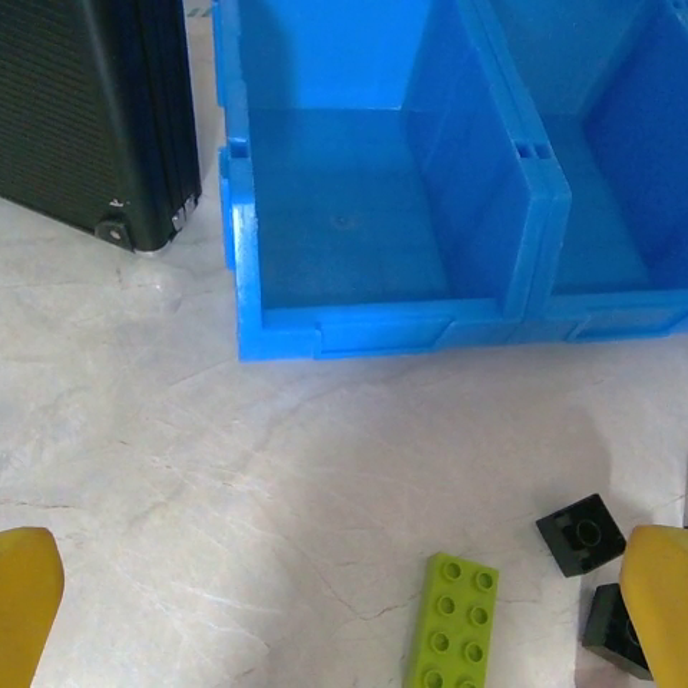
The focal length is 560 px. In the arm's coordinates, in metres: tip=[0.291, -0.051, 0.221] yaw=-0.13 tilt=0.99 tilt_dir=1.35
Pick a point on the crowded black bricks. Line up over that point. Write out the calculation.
Crowded black bricks: at (581, 533)
Where the gripper would land: (278, 634)
Error right in the image ≈ 0.151 m
Error up in the image ≈ 0.045 m
Image right, in the arm's axes = (cos(yaw), sin(yaw)) = (cos(-0.13), sin(-0.13)) = (0.992, -0.130)
Image up, in the arm's axes = (-sin(yaw), cos(yaw)) = (0.130, 0.992)
Move = error right × image right + error up × image up = 0.151 × (0.992, -0.130) + 0.045 × (0.130, 0.992) = (0.156, 0.025) m
Goal = tip + move = (0.291, -0.051) + (0.156, 0.025) = (0.447, -0.026) m
Distance to move = √(0.156² + 0.025²) = 0.158 m
Lined up before moving (within 0.02 m)? 0.158 ≥ 0.02, so no
